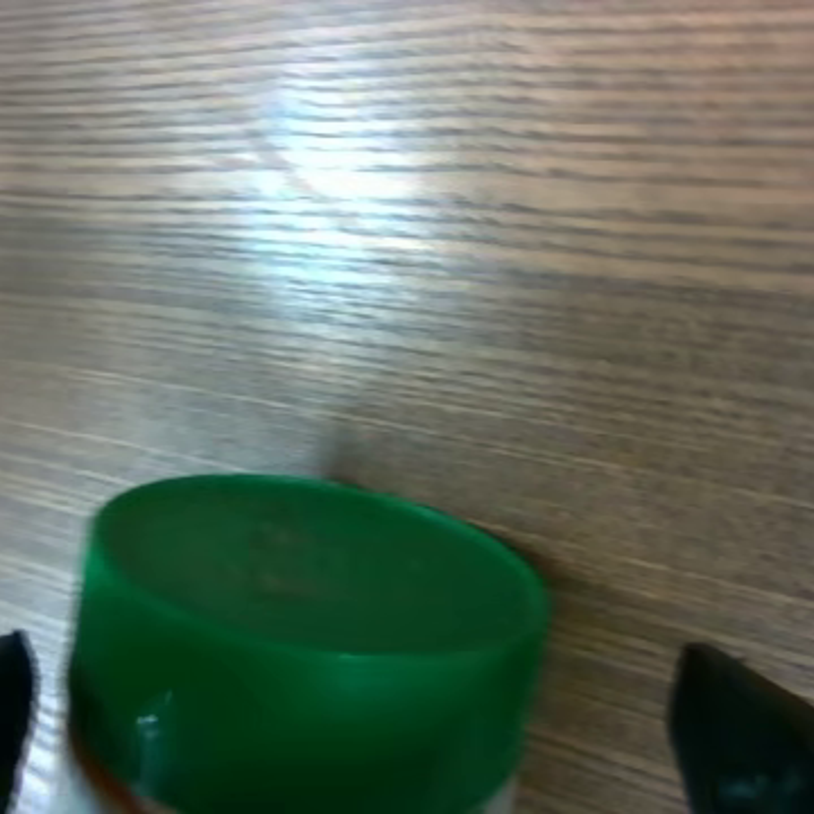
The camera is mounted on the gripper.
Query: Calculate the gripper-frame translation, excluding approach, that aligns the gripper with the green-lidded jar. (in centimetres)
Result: left 0.4 centimetres, up 1.0 centimetres
